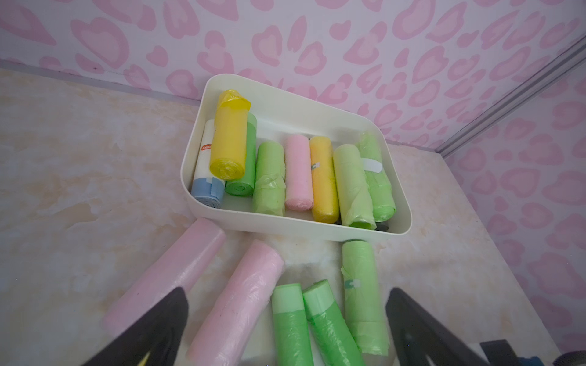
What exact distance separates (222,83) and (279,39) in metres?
0.125

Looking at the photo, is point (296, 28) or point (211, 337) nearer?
point (211, 337)

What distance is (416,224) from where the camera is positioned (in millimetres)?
449

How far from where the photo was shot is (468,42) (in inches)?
16.24

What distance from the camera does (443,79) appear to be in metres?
0.475

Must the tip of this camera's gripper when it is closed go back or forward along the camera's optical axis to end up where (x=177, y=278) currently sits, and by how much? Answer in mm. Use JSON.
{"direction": "forward", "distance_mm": 122}

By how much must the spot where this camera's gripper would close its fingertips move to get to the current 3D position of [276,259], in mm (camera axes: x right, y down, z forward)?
(-13, 41, 165)

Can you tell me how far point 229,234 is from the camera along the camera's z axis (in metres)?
0.301

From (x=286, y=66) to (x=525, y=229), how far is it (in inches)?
27.19

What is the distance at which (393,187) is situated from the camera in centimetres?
37.8

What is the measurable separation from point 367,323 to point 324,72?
41.6 cm

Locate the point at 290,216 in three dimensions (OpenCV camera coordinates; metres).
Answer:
(0.007, 0.054, 0.347)

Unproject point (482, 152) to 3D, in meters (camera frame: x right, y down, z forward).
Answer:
(0.577, -0.081, 0.600)

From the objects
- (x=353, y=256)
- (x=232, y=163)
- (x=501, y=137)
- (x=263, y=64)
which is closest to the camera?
(x=232, y=163)

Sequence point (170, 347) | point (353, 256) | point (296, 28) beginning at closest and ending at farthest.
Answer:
point (170, 347) → point (353, 256) → point (296, 28)

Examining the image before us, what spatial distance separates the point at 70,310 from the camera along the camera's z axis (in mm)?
208

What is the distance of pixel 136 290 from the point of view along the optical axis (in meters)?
0.200

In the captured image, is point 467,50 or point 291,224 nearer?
point 291,224

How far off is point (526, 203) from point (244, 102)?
716mm

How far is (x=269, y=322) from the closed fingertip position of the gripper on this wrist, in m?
0.207

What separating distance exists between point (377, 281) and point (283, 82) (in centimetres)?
38.3

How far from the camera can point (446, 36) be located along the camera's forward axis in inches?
15.62

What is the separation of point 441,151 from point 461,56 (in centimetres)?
32.1

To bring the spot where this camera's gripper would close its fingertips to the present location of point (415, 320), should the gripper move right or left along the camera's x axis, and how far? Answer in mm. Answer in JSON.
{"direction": "right", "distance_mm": 48}

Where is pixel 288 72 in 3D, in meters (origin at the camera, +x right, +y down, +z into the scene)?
(0.004, -0.207, 0.413)

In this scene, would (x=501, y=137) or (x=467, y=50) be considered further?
(x=501, y=137)

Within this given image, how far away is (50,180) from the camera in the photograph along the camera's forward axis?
0.258 m
